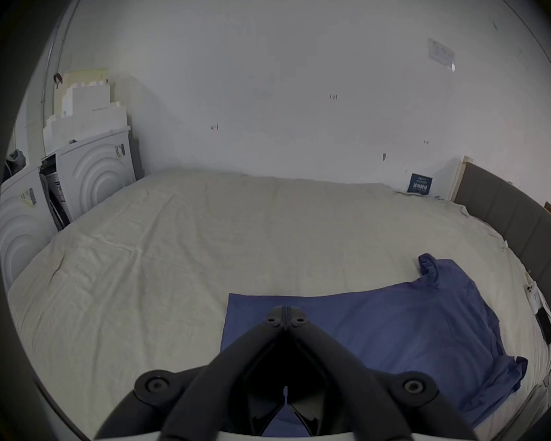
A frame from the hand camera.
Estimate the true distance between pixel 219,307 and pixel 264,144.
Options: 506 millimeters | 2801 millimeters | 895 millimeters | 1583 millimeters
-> 895 millimeters
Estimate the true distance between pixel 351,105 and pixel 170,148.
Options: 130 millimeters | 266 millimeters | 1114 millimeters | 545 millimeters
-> 1114 millimeters
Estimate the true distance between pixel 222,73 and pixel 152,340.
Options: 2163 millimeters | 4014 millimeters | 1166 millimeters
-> 1166 millimeters
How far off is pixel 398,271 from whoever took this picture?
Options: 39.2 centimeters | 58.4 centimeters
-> 39.2 centimeters
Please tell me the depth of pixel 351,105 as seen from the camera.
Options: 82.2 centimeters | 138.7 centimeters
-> 82.2 centimeters
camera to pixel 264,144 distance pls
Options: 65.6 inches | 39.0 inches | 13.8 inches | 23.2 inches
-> 39.0 inches
